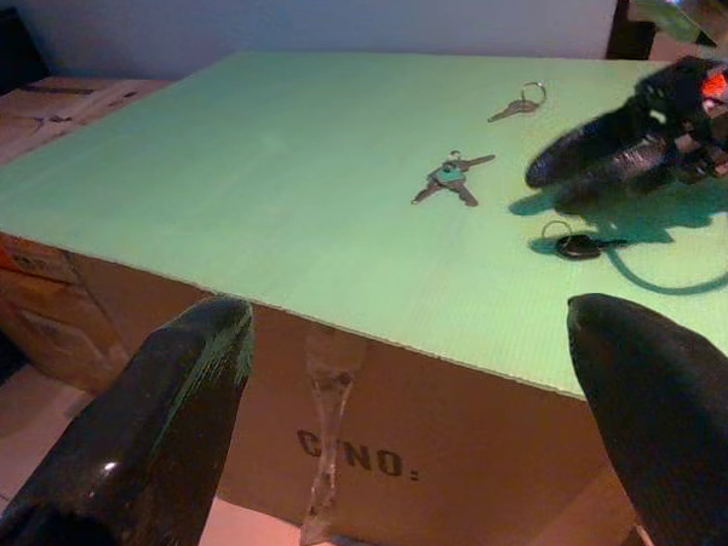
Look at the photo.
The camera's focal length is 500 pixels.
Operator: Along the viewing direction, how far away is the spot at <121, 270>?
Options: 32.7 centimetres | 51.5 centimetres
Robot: 32.7 centimetres
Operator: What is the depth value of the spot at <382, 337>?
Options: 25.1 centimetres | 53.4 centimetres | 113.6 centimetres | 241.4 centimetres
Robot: 25.1 centimetres
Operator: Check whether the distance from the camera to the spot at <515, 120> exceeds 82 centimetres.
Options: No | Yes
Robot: No
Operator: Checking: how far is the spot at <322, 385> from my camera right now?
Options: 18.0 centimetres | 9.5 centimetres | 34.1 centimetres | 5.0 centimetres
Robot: 34.1 centimetres
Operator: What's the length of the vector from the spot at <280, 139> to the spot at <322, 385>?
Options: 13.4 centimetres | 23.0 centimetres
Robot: 23.0 centimetres
